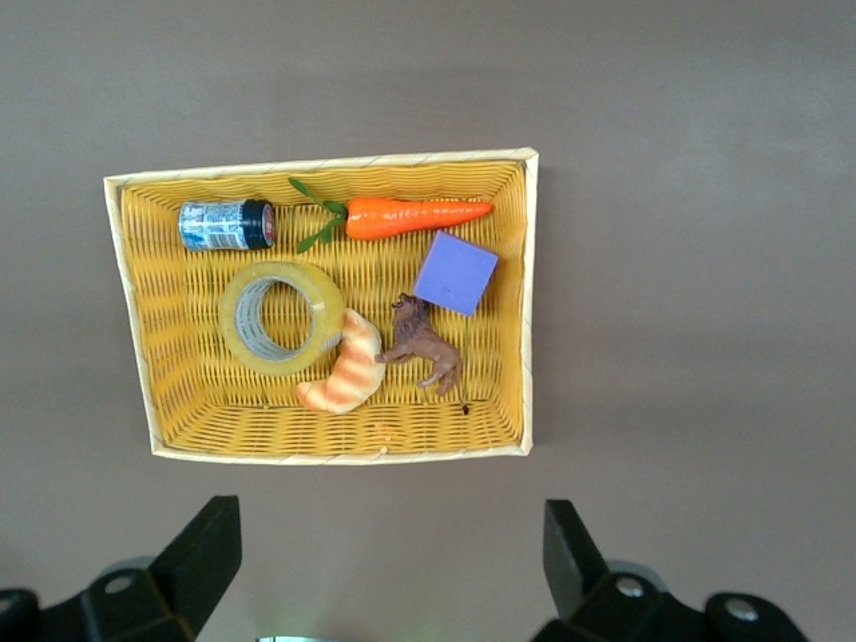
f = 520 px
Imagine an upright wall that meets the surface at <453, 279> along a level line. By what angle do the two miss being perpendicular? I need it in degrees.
roughly 1 deg

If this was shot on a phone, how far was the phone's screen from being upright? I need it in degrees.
roughly 78 deg

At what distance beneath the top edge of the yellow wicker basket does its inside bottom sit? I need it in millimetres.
roughly 64 mm

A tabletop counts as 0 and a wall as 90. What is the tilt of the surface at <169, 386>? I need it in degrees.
roughly 71 deg

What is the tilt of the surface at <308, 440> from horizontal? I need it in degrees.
roughly 64 deg

